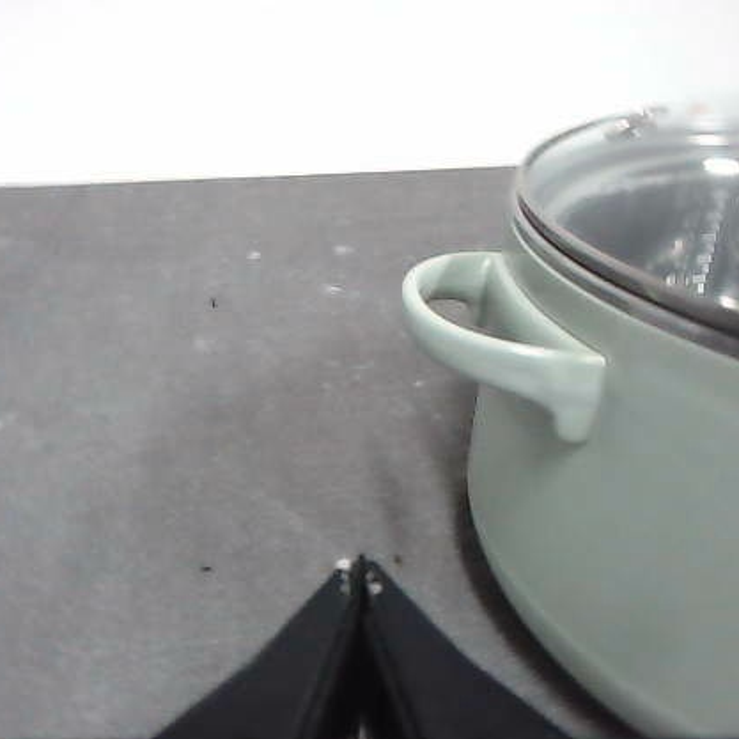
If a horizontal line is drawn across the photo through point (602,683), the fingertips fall above it.
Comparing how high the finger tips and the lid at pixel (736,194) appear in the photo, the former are lower.
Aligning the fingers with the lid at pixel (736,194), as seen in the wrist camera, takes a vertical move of 4.6 cm up.
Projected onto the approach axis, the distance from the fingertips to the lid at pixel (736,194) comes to 21.9 cm.
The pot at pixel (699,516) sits 18.3 cm from the camera.
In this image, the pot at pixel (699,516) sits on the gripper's right.
